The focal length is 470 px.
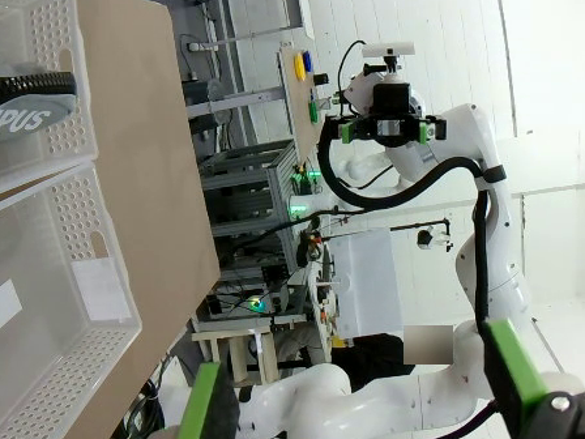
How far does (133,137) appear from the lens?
0.743 meters

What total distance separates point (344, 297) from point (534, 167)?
7.743 feet

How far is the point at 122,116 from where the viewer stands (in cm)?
71.0

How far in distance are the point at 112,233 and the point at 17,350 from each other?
178 mm

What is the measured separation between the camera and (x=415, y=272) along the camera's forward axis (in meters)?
4.206

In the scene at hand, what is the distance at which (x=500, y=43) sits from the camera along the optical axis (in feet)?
11.675

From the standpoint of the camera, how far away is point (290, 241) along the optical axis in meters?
2.718

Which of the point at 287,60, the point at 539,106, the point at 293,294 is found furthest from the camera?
the point at 539,106

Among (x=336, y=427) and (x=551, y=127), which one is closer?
(x=336, y=427)

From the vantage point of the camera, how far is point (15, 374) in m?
0.413

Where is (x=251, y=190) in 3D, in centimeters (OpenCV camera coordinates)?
(-24.4, -17.2, 279.1)

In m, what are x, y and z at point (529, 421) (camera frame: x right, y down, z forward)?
(0.050, 0.044, 0.087)

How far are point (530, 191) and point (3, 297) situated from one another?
4.234 m

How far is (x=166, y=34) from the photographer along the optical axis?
34.98 inches

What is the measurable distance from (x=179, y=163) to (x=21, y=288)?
0.501 m

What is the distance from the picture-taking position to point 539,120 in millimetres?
3672

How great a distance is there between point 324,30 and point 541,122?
205.7 cm

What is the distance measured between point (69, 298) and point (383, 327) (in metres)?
2.307

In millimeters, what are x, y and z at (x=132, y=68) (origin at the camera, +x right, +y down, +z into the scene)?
(-276, -253, 749)

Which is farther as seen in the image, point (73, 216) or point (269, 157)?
point (269, 157)

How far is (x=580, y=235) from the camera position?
12.700 ft

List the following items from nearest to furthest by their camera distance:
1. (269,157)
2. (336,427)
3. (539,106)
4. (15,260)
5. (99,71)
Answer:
1. (15,260)
2. (99,71)
3. (336,427)
4. (269,157)
5. (539,106)

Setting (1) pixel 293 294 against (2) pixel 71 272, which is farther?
(1) pixel 293 294
